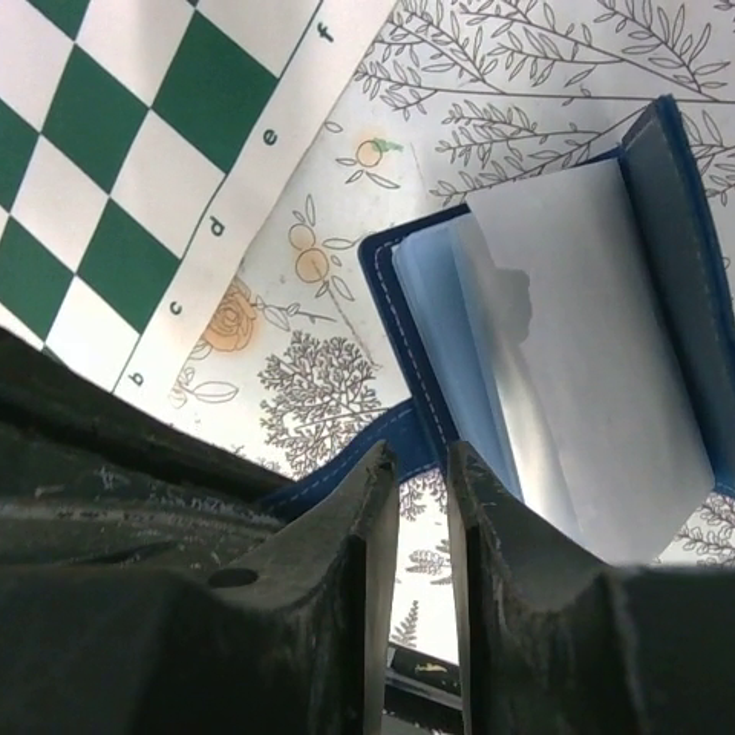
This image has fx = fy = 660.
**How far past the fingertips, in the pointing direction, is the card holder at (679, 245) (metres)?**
roughly 0.041 m

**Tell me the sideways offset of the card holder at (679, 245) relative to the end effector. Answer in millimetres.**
right: 60 mm

